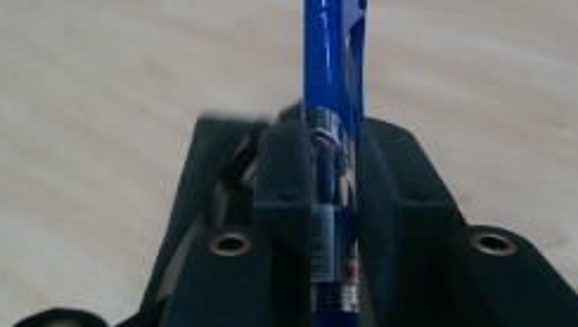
> quick check: pixel (x=437, y=48) or pixel (x=41, y=306) closer to cam?
Pixel (x=41, y=306)
> What distance is pixel (x=48, y=39) from the camera at?
36.9 cm
> Checking: how far is pixel (x=444, y=254) from pixel (x=437, y=48)?
24.9 cm
> which is nearer, pixel (x=200, y=110) or pixel (x=444, y=254)
Pixel (x=444, y=254)
> how far is pixel (x=84, y=195) from pixel (x=200, y=110) in real life
8.1 cm
> If you measured straight from pixel (x=508, y=112) to pixel (x=41, y=306) with a ruler, what would you get?
25.2 cm
> What depth does the camera see pixel (x=84, y=195) at?
28.0 cm
> In this picture, how far from the camera is pixel (x=508, y=112)?
26.9 cm
